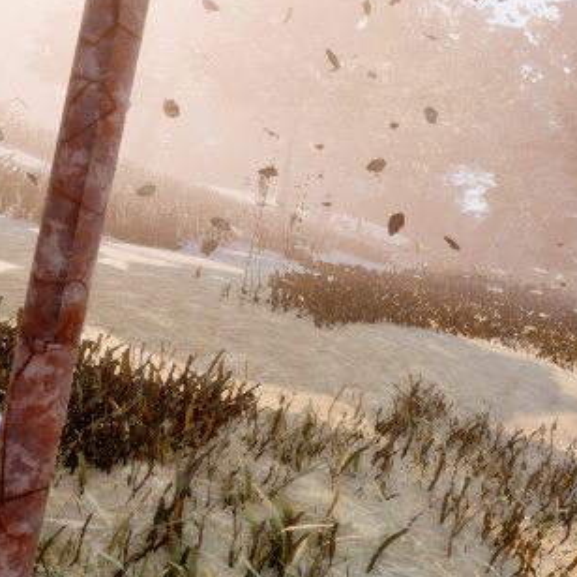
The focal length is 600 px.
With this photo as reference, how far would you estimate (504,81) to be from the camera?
174 ft

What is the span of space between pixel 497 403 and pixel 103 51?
7.86 m

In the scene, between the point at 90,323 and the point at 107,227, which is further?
the point at 107,227

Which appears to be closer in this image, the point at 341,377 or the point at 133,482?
the point at 133,482

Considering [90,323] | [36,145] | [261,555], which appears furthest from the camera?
[36,145]

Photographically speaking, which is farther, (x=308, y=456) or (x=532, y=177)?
(x=532, y=177)

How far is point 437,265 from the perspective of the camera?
55281 mm

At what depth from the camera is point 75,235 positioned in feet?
5.79

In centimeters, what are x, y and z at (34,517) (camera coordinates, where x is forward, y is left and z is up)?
(188, 70, -65)

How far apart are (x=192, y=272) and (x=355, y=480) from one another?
9686 mm

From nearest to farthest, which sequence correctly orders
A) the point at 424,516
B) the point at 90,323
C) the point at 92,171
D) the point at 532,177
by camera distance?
the point at 92,171
the point at 424,516
the point at 90,323
the point at 532,177

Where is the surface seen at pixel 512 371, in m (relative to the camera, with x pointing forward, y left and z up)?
(10.14, -3.98, -1.47)

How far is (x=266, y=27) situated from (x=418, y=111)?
1452cm

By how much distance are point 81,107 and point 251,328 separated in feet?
24.0

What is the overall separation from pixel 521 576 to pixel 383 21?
160ft

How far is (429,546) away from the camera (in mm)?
3704

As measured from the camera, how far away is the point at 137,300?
9.18 metres

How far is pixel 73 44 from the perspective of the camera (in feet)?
172

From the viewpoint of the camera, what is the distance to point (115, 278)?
34.8 feet

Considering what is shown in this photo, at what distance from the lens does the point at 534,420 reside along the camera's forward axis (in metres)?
8.07

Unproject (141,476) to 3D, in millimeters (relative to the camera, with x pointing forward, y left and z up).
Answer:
(3583, 783, -1045)

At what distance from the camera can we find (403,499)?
4333 mm

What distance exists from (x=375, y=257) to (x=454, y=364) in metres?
34.9
